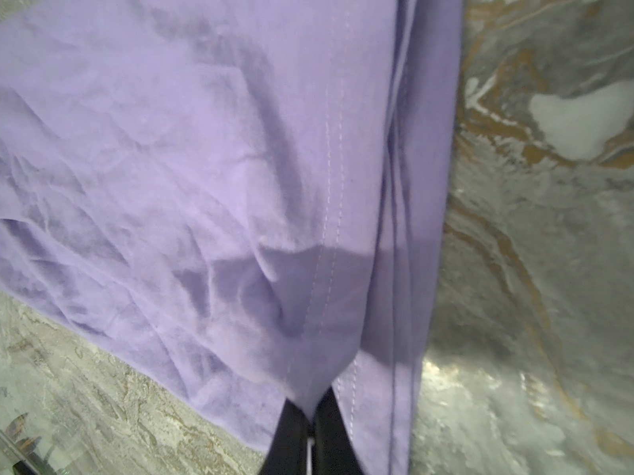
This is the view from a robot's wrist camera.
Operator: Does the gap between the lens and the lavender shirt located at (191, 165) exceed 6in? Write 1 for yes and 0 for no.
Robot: 0
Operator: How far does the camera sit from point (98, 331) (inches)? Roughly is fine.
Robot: 8in
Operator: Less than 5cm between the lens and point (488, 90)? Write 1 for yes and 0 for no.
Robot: 0
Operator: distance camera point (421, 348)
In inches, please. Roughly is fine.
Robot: 4in
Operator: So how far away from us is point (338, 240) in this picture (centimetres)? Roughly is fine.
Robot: 10cm
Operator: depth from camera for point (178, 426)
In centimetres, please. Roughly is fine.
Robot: 19cm
